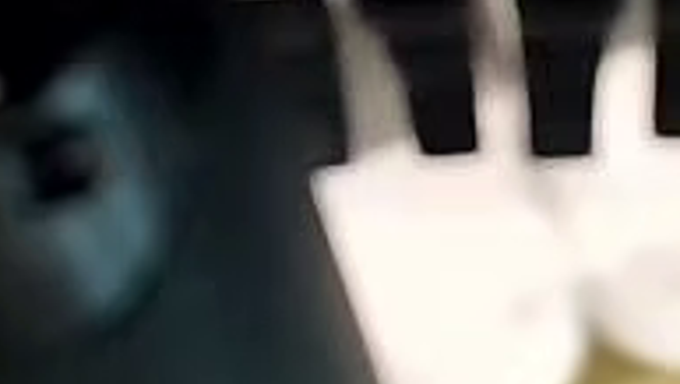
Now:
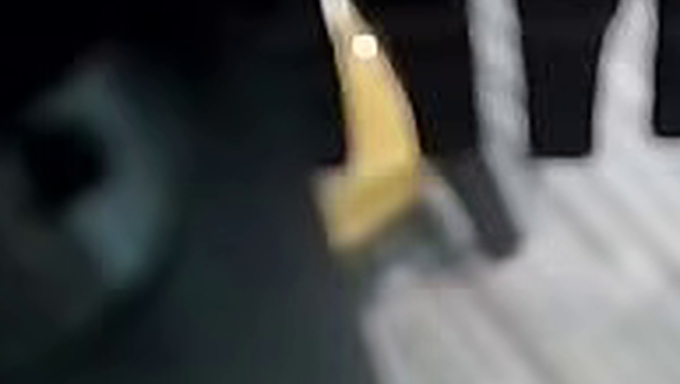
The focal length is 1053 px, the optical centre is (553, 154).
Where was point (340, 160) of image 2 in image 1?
on the gripper
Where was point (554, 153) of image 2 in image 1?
on the gripper
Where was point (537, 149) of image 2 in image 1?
on the gripper
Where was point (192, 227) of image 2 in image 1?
on the gripper
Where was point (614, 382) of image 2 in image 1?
out of view
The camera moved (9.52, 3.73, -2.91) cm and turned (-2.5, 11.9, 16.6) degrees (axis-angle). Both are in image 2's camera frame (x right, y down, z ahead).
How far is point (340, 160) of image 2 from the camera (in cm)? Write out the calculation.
In image 1: it moves with the camera, so can't triangulate
Depth by eye ≈ 9.2 cm
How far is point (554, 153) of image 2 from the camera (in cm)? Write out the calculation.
In image 1: it moves with the camera, so can't triangulate
Depth by eye ≈ 13.7 cm
